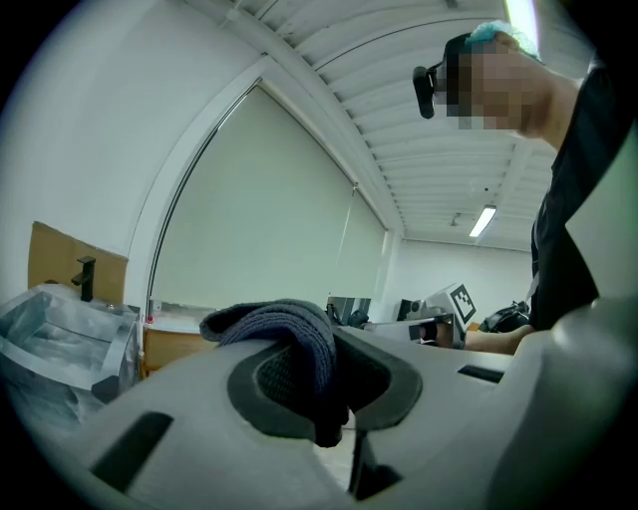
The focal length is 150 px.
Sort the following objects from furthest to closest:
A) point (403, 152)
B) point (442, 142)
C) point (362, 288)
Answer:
point (362, 288), point (403, 152), point (442, 142)

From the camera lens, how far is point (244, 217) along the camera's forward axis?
104.7 cm

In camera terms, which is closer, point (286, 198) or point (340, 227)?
point (286, 198)

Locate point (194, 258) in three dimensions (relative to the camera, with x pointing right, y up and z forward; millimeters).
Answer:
(-793, -40, 805)

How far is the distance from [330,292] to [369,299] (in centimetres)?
159.5

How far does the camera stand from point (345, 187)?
202.2 centimetres

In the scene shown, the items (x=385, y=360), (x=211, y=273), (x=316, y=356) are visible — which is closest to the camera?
(x=385, y=360)

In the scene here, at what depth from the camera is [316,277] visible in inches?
66.44

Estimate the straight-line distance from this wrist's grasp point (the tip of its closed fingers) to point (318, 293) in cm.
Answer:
167.4

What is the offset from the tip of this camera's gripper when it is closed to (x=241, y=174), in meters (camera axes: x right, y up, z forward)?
(-0.588, 0.638, 0.879)

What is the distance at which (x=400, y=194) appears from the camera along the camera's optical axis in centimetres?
259.3

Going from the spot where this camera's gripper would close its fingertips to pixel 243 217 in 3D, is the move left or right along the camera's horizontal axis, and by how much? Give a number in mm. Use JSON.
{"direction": "left", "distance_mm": 568}

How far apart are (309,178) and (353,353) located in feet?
5.463

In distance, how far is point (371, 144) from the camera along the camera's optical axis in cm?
176.0

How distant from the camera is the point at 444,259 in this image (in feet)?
10.224

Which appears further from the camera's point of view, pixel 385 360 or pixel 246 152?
pixel 246 152

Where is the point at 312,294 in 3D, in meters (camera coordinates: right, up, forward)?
(-0.071, -0.474, 1.648)

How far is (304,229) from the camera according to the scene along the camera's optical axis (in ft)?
4.950

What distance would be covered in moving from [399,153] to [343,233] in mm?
1393

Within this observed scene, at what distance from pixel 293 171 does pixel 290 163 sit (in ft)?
0.269

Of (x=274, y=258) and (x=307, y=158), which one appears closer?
(x=274, y=258)

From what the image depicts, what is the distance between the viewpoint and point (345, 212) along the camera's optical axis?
80.91 inches

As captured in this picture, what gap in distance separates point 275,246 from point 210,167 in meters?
0.782

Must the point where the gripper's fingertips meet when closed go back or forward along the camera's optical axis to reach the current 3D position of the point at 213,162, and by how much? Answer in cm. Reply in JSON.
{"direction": "forward", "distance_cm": 71.3}

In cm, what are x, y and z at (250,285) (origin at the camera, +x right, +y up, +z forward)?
(-53.6, -26.2, 111.1)

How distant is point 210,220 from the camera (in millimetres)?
868

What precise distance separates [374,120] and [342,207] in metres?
1.183
